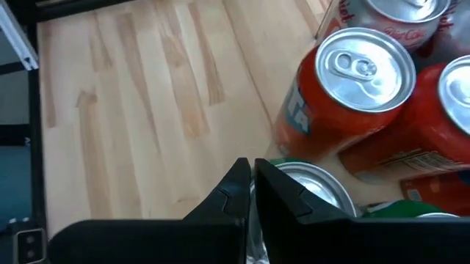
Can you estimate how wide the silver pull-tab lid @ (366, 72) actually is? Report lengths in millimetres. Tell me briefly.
Measured across, the silver pull-tab lid @ (366, 72) comes to 53 millimetres.
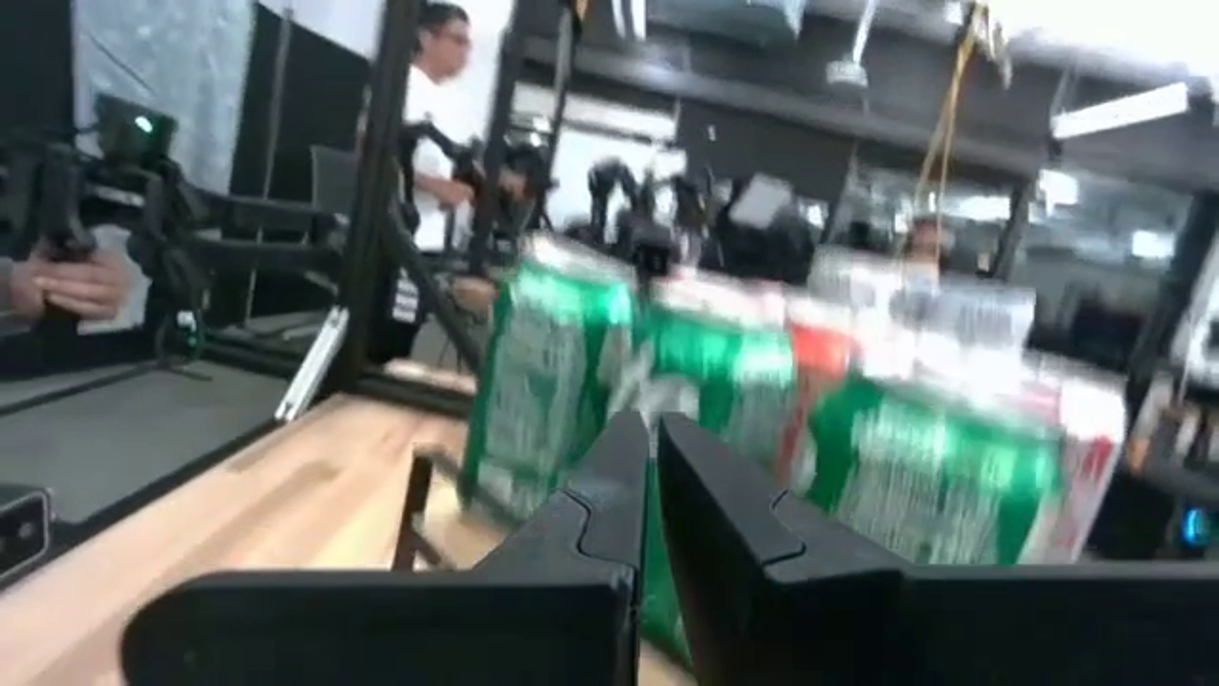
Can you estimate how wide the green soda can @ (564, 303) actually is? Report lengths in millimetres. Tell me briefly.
Measured across, the green soda can @ (564, 303) comes to 58 millimetres.
